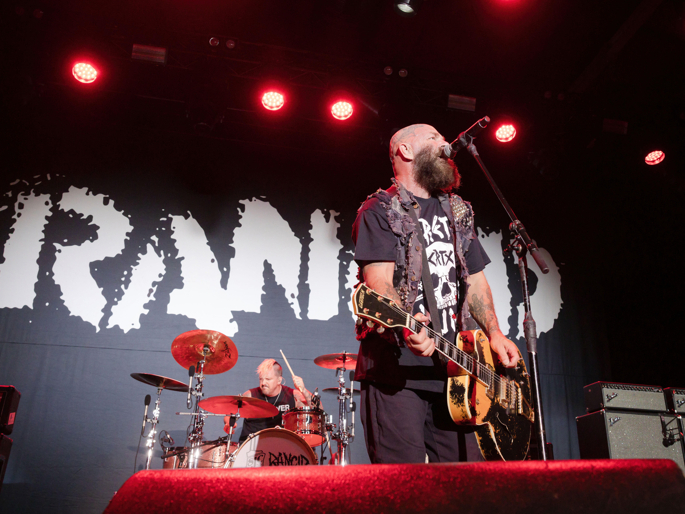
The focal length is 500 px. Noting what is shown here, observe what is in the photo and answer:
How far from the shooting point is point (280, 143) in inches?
274

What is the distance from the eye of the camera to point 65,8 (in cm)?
612

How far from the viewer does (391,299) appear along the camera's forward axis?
76.3 inches

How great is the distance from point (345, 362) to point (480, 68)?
4328 millimetres

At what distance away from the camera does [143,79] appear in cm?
642

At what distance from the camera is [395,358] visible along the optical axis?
2004 mm

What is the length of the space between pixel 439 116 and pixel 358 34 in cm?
149

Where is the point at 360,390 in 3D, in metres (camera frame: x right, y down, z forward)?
(0.09, 0.61, 2.28)

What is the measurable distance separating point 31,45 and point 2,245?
233 centimetres

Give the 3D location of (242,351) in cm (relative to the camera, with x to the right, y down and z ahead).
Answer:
(-120, 113, 593)

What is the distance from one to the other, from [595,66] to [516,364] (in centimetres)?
539

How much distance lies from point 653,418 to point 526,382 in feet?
8.43

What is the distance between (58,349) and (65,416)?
2.44ft

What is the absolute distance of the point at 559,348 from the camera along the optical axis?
21.9ft

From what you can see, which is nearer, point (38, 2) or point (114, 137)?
point (38, 2)

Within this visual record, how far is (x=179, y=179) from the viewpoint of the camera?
656 centimetres

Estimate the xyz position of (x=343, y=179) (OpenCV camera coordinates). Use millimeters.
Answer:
(22, -1086, 6988)

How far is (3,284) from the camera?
5.80 m

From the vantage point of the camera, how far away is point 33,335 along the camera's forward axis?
5670 millimetres
